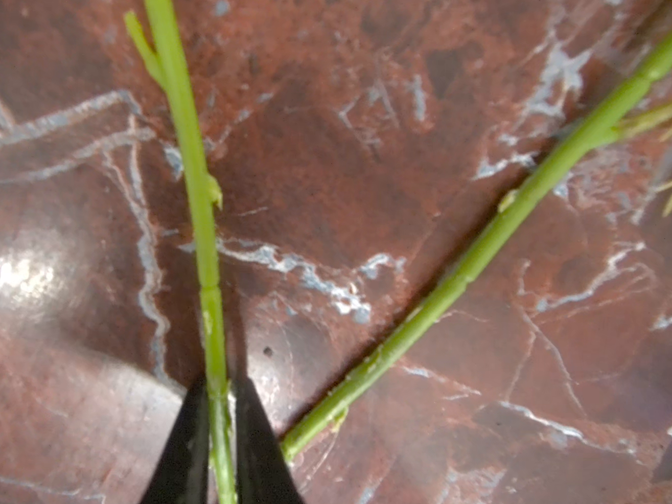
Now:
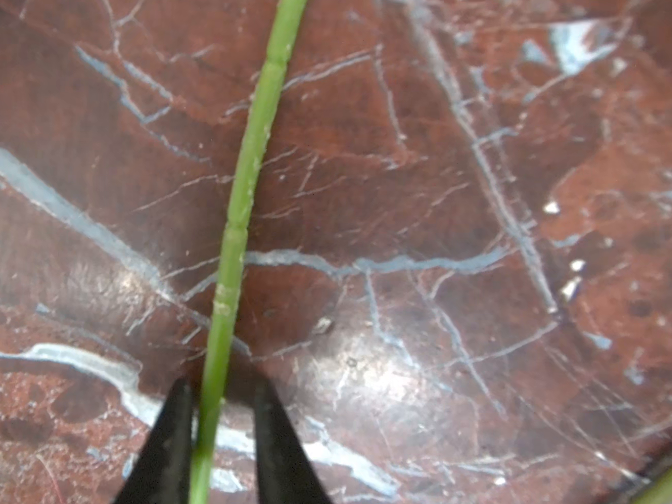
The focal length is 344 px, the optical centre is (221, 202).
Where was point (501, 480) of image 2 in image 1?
out of view
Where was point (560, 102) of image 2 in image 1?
out of view
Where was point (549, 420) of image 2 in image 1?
out of view
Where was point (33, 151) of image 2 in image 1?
out of view
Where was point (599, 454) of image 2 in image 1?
out of view
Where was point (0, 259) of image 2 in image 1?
out of view
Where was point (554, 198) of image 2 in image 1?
out of view
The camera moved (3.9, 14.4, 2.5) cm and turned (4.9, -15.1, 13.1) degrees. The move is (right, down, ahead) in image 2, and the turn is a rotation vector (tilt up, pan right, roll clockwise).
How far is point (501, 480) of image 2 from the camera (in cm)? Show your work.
Match in image 1: out of view, so can't triangulate
Estimated depth ≈ 9.7 cm
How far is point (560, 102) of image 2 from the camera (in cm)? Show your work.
Match in image 1: out of view, so can't triangulate
Estimated depth ≈ 7.4 cm
